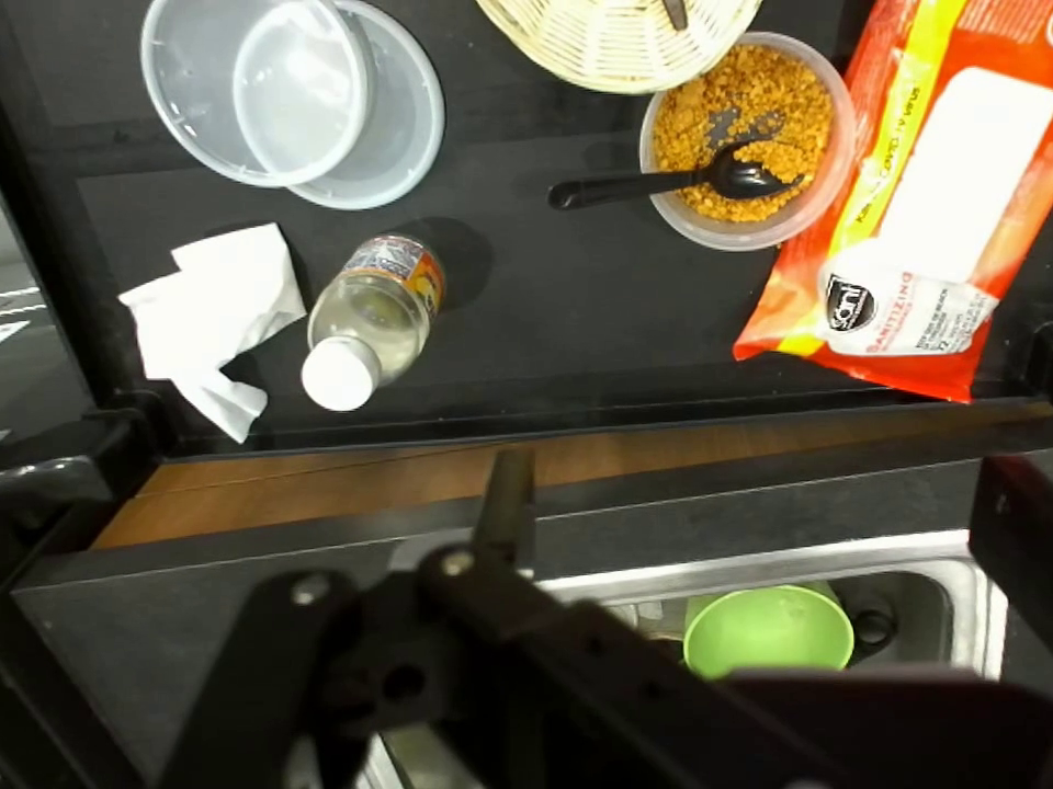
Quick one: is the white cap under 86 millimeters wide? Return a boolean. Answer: True
